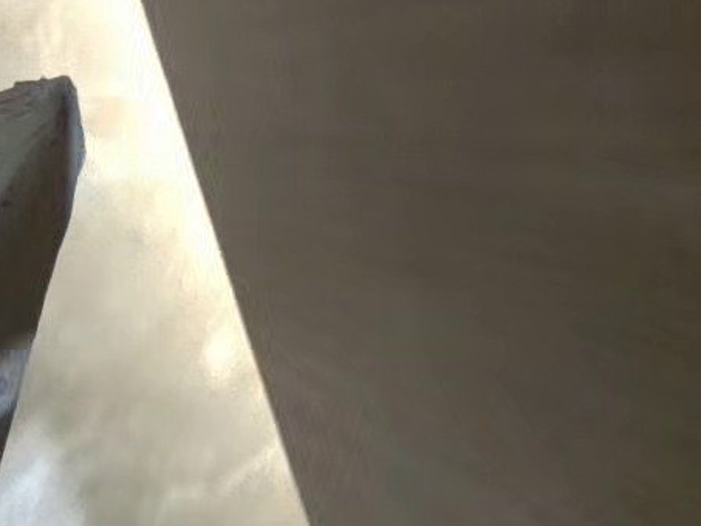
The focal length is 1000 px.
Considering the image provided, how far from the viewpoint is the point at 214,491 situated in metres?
0.58

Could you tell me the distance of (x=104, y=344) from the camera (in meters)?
0.55

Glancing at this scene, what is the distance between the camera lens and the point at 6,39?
50.8cm

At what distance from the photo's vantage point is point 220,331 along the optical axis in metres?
0.58

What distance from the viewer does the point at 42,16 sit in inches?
20.22

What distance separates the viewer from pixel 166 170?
552 mm

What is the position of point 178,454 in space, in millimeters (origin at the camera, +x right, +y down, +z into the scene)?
(-96, 106, 572)

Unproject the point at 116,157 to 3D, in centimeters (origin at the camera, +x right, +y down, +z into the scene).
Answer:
(-12.6, -5.8, 53.8)

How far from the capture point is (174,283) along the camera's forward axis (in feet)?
1.83

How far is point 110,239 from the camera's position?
0.54m

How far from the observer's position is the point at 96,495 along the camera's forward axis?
554 millimetres
